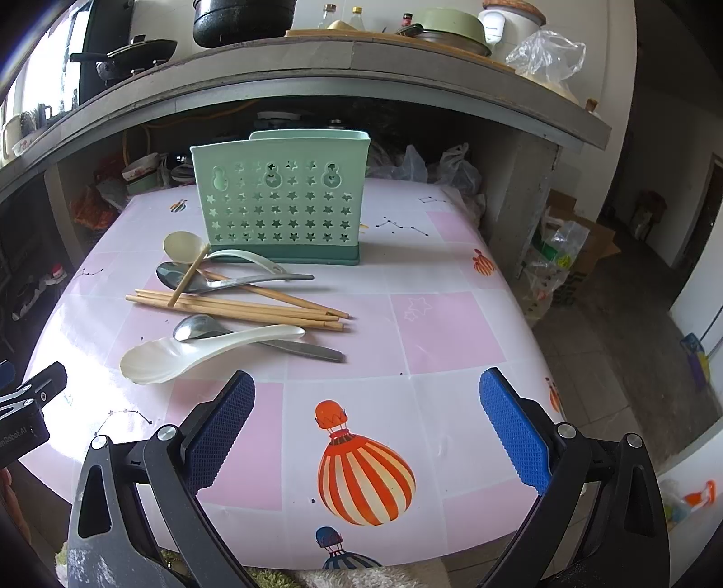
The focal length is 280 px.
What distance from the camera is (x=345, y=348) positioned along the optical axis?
23.1 cm

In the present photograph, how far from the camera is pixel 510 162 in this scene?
0.53 m

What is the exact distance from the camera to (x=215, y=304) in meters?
0.24

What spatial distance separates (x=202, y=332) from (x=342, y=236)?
17.6cm

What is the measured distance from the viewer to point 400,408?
0.19 m

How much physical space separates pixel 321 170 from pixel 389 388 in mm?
205

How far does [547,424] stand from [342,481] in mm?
132

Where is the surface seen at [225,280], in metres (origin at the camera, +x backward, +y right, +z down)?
(-0.264, -0.151, -0.018)

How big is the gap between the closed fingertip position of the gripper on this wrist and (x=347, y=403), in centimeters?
7.7

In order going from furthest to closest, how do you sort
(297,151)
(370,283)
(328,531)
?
(370,283) → (297,151) → (328,531)

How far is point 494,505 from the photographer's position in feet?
0.44

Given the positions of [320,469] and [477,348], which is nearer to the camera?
[320,469]

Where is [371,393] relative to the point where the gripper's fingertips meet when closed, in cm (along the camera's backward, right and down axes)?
(-7.1, 0.1, 3.5)

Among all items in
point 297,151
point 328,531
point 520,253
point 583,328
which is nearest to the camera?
point 328,531

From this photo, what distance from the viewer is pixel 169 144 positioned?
81.2cm

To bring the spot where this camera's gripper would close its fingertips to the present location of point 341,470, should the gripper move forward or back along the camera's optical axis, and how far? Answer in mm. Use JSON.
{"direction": "forward", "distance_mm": 23}

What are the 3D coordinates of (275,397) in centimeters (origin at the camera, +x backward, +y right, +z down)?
(-18.8, -7.0, 7.4)

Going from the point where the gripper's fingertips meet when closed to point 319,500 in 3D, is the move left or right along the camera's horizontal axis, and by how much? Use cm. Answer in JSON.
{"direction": "left", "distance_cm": 3.2}

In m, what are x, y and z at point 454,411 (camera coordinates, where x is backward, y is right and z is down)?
(-0.192, 0.065, 0.087)

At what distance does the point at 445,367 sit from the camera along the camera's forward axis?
225 mm

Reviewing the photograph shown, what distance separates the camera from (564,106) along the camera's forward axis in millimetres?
368

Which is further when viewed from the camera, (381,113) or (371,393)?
(381,113)

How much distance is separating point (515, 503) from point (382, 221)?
1.262 ft

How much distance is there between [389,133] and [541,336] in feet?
3.12

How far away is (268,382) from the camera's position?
19.7 cm

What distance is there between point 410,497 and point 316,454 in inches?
2.67

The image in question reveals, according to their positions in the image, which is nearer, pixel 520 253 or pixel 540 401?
pixel 540 401
